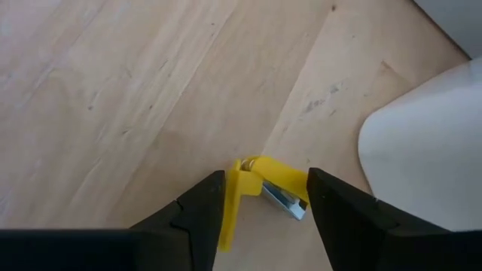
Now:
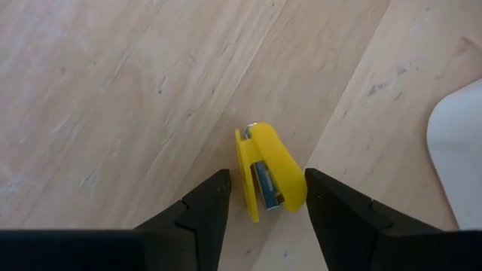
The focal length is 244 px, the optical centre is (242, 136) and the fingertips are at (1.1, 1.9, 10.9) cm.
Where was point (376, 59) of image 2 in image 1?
[312, 78]
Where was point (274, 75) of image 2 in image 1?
[215, 92]
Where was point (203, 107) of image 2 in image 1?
[140, 123]
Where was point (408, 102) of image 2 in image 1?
[341, 117]
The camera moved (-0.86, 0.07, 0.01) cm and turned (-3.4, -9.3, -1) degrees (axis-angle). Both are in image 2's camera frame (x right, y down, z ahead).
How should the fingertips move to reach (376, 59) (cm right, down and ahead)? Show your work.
In image 1: (312, 78)
Lens distortion: small
Without the rotation = (312, 78) rotated by (3.4, 9.3, 1) degrees = (360, 60)
Parallax in x = 360 - 376 = -16 px
Pixels from centre = 360 - 242 = 118 px
Depth = (focal length * move right - pixels from centre * move ahead) / parallax = (244 * (-0.86) - 118 * 0.01) / (-16) = (-209.84 - 1.18) / (-16) = -211.02 / (-16) = 13.2 cm
Right of the camera = (x - centre x) * depth / focal length = (376 - 242) * 13.2 / 244 = 7.2 cm
Down from the camera = (y - centre y) * depth / focal length = (59 - 136) * 13.2 / 244 = -4.2 cm
Offset = (right, down, depth) - fingertips = (7.2, -4.2, 13.2) - (1.1, 1.9, 10.9) = (6.1, -6.1, 2.3) cm
Would closing now pinch that exact spot? no
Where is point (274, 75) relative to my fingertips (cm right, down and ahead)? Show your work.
In image 1: (215, 92)
Lens distortion: small
Without the rotation = (215, 92) rotated by (3.4, 9.3, 1) degrees = (256, 77)
Parallax in x = 256 - 274 = -18 px
Pixels from centre = 256 - 242 = 14 px
Depth = (focal length * move right - pixels from centre * move ahead) / parallax = (244 * (-0.86) - 14 * 0.01) / (-18) = (-209.84 - 0.14) / (-18) = -209.98 / (-18) = 11.7 cm
Right of the camera = (x - centre x) * depth / focal length = (274 - 242) * 11.7 / 244 = 1.5 cm
Down from the camera = (y - centre y) * depth / focal length = (75 - 136) * 11.7 / 244 = -2.9 cm
Offset = (right, down, depth) - fingertips = (1.5, -2.9, 11.7) - (1.1, 1.9, 10.9) = (0.4, -4.8, 0.8) cm
Would closing now pinch that exact spot? no
